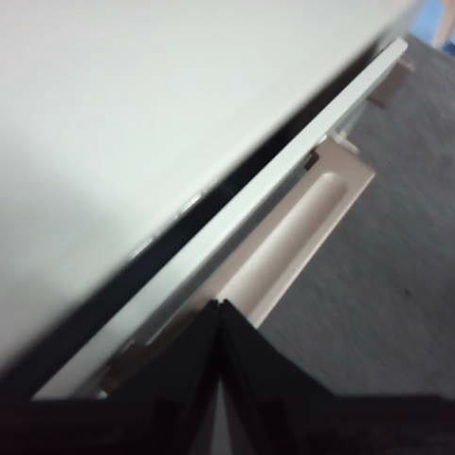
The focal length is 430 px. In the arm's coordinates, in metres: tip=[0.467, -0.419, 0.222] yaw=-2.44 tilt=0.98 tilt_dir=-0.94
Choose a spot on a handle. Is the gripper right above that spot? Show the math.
Handle: at (296, 242)
Where the gripper would land: (187, 447)
Offset right in the image ~ 0.027 m
Offset up in the image ~ 0.036 m
Image right, in the arm's axes = (cos(yaw), sin(yaw)) = (cos(-2.44), sin(-2.44)) = (-0.764, -0.645)
Image up, in the arm's axes = (-sin(yaw), cos(yaw)) = (0.645, -0.764)
Move = offset right * image right + offset up * image up = 0.027 * (-0.764, -0.645) + 0.036 * (0.645, -0.764) = (0.003, -0.045) m
New position = tip + move = (0.467, -0.419) + (0.003, -0.045) = (0.470, -0.464) m
Distance to move = sqrt(0.003**2 + (-0.045)**2) = 0.045 m
Lined up (within 0.02 m)? 0.045 >= 0.02, so no
